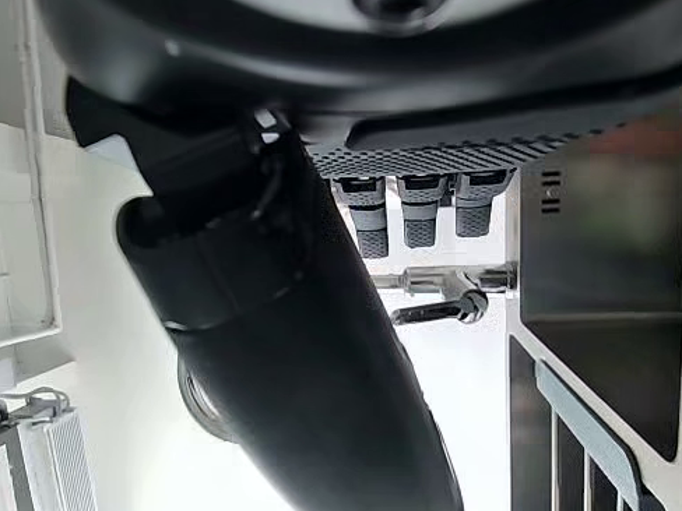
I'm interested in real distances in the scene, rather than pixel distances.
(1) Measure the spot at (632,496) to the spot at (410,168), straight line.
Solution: 0.249 meters
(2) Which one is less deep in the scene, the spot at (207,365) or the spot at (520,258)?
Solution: the spot at (207,365)
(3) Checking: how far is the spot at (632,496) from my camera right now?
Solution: 0.219 meters
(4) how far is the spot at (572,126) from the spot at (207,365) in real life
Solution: 0.066 meters
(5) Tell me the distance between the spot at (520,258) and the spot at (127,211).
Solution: 0.445 meters
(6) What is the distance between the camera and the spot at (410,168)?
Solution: 0.089 meters
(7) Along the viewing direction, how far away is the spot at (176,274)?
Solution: 0.061 meters
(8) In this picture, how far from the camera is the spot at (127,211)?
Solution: 0.064 meters
